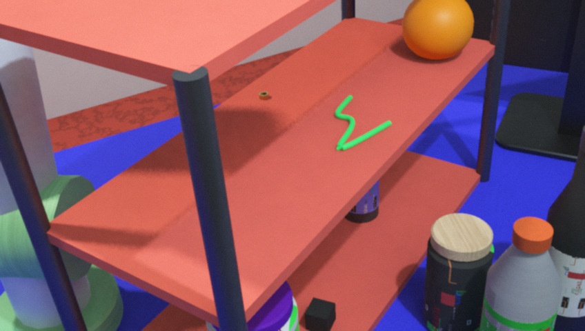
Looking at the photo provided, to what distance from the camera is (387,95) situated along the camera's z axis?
2.283ft

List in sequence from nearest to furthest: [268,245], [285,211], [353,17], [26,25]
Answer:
[26,25]
[268,245]
[285,211]
[353,17]

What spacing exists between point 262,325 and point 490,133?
0.44 m

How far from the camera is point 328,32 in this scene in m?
0.85

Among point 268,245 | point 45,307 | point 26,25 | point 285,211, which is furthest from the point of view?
point 45,307

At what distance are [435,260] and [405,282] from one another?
12.1cm

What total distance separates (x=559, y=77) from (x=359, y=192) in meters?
0.70

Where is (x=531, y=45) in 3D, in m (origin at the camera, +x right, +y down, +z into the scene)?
(0.338, -0.170, 0.933)

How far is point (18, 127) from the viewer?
0.58 m

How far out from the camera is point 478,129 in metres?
1.00

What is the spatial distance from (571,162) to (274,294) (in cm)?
53.4

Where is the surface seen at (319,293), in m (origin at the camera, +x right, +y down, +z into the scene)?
(0.029, 0.140, 0.723)

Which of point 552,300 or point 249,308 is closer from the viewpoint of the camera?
point 249,308

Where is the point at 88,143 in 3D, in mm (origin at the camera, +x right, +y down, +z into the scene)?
(-323, -34, 1044)

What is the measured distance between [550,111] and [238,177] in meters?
0.62

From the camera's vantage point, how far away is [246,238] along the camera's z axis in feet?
1.70

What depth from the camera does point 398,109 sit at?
0.67 m

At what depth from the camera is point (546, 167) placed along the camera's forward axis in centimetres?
90.7

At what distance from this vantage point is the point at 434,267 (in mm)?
628

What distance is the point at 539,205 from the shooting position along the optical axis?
2.755ft

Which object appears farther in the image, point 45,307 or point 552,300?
point 45,307

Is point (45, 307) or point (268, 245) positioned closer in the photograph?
point (268, 245)

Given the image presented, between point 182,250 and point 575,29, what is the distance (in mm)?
656
